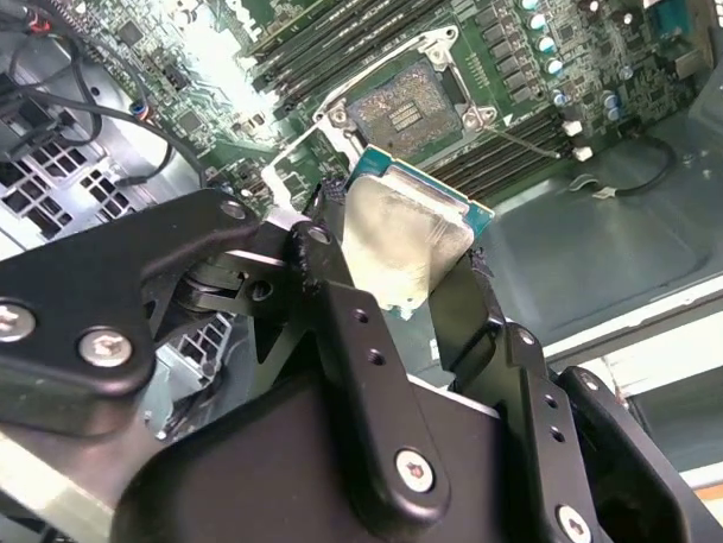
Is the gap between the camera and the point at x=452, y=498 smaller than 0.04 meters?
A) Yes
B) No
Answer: B) No
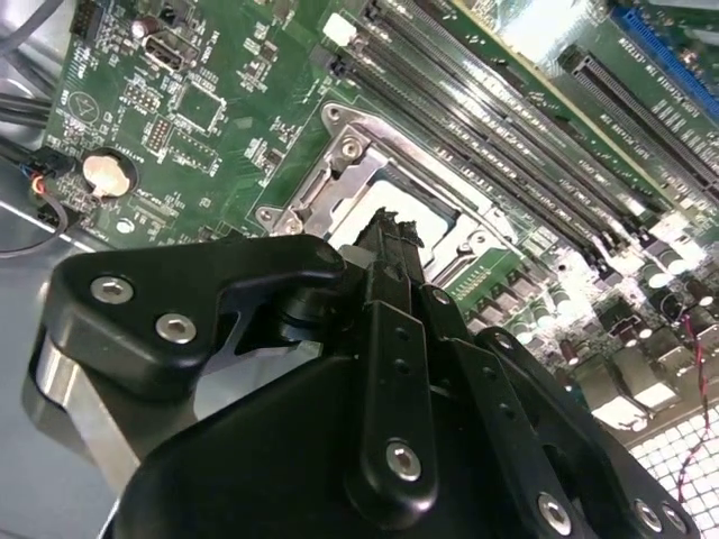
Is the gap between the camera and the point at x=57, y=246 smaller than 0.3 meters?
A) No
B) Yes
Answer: B) Yes
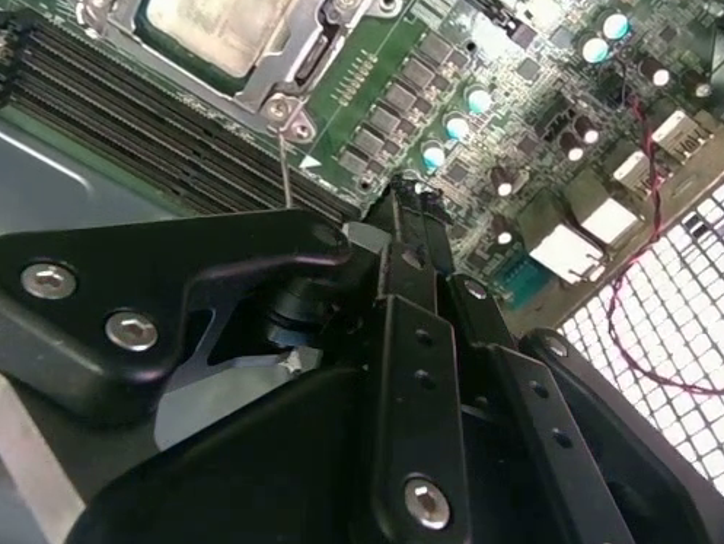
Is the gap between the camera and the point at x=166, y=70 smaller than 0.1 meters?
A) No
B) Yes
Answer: A) No
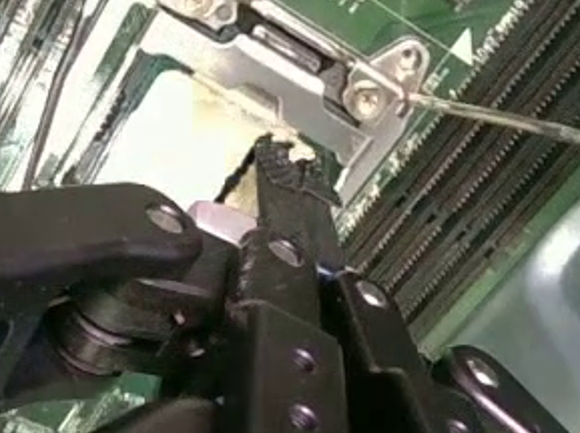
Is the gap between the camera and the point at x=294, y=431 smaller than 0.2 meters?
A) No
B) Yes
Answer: B) Yes
